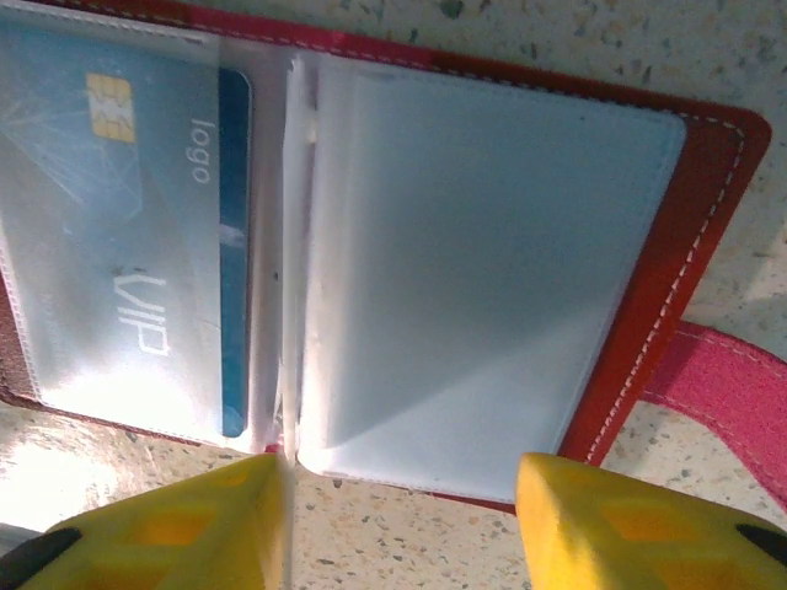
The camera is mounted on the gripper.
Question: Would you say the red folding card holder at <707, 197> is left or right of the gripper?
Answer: Right

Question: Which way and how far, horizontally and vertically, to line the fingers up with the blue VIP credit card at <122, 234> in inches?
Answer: Left: 2.3 in, up: 1.6 in

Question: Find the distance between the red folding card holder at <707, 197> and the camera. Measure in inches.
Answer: 3.3 in

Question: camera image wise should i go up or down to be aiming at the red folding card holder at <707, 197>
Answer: Up

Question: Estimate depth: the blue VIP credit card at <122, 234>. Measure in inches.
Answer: 3.9 in

